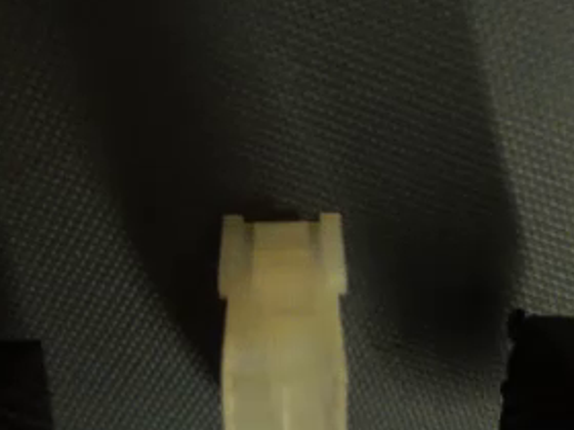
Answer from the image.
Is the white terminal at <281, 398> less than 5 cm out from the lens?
No

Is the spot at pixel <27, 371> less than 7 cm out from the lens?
No

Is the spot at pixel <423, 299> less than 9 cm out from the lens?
No

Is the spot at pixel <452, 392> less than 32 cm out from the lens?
Yes

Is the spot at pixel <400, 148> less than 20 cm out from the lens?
Yes

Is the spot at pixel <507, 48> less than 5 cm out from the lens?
No

